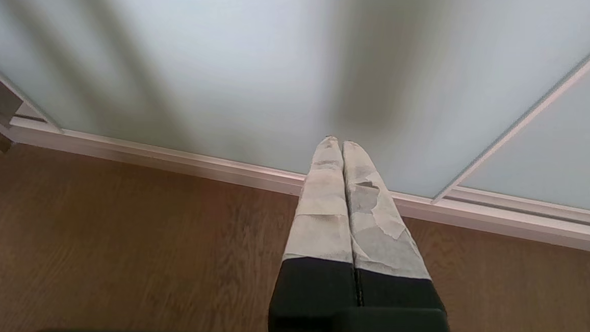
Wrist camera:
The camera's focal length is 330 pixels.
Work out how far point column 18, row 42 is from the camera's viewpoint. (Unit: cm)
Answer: 51.5 centimetres
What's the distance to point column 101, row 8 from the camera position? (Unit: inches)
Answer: 16.5 inches
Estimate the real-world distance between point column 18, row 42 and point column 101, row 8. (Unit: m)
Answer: 0.206 metres
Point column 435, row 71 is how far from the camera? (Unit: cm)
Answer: 40.0 centimetres
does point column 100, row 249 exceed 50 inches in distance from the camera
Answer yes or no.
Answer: No
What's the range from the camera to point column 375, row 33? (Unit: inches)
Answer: 14.5 inches
